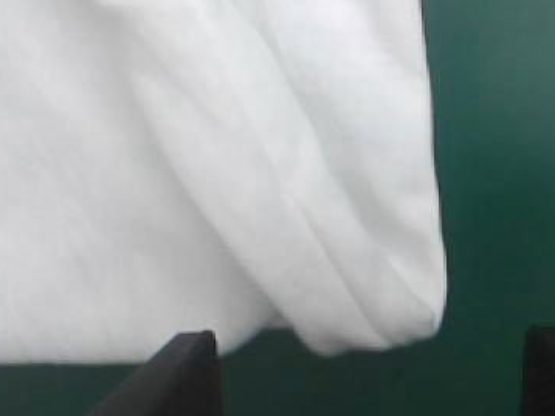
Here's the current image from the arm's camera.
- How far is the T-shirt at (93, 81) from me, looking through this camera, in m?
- 0.167 m.
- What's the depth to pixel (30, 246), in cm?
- 18.3 cm.
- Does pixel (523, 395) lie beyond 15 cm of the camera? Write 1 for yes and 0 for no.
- 0
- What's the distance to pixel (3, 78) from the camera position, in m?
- 0.171 m.
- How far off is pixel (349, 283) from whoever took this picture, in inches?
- 6.2 in.
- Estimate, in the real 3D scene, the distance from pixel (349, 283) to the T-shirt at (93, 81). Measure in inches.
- 2.7 in.
